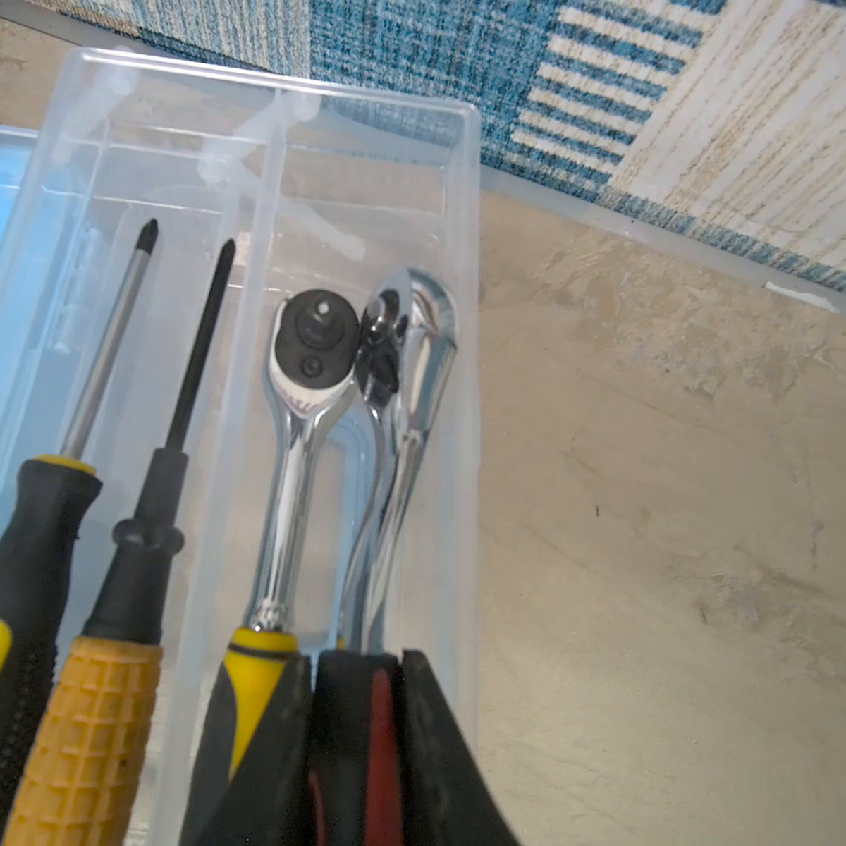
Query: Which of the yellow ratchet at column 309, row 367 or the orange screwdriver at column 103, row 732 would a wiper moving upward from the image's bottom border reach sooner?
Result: the orange screwdriver
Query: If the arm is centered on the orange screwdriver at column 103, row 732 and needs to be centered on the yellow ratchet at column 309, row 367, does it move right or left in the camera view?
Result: right
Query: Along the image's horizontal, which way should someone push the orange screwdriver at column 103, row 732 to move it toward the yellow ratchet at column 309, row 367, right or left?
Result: right
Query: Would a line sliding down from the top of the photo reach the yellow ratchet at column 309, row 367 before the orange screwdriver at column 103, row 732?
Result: yes
